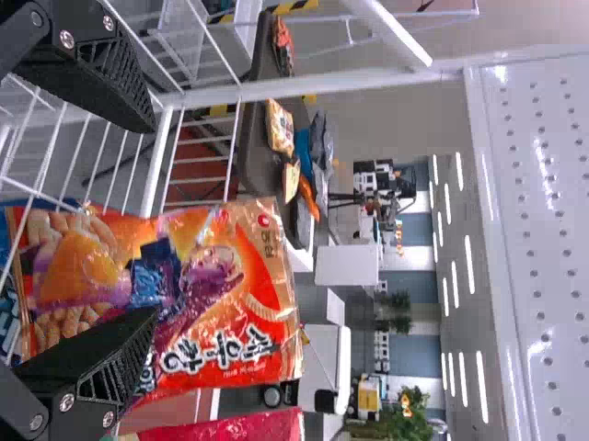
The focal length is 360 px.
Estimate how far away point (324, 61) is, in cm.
191.4
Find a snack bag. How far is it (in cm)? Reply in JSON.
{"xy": [212, 266], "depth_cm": 30.0}
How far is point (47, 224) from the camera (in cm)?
27.5
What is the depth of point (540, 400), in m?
0.249
